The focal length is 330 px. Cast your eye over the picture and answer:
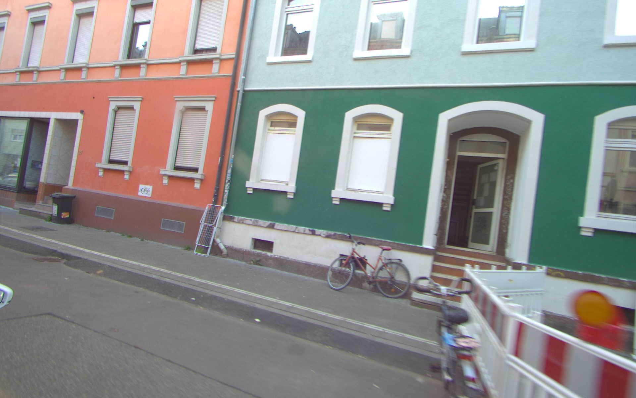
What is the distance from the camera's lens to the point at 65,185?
12.2 m

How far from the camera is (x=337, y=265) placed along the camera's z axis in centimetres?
733

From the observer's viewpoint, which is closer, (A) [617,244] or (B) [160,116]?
(A) [617,244]

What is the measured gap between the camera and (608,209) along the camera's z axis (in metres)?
6.38

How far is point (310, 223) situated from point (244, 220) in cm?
183

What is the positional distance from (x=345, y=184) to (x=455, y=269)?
2.95 m

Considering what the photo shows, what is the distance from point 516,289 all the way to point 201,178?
25.0 ft

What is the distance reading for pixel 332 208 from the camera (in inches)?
295

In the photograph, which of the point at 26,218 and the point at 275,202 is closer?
the point at 275,202

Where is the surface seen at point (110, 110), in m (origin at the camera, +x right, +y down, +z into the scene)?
(-6.78, -3.04, 10.58)

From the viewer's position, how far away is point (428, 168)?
6768 millimetres

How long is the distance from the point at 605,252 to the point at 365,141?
190 inches

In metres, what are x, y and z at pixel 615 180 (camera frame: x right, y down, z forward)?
(5.78, -0.51, 6.37)

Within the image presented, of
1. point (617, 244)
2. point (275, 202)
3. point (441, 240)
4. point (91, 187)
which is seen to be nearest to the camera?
point (617, 244)

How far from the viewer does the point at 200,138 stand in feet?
30.4

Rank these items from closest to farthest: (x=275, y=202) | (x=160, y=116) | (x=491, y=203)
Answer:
1. (x=275, y=202)
2. (x=491, y=203)
3. (x=160, y=116)

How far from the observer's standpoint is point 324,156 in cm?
766

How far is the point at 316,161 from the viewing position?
7.71 metres

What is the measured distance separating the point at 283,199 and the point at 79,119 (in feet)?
27.7

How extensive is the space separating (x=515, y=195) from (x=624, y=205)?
187cm

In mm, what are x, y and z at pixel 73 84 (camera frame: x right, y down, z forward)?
(-8597, -4169, 11440)

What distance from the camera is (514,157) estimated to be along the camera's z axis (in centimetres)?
702

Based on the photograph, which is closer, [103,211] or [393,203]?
[393,203]
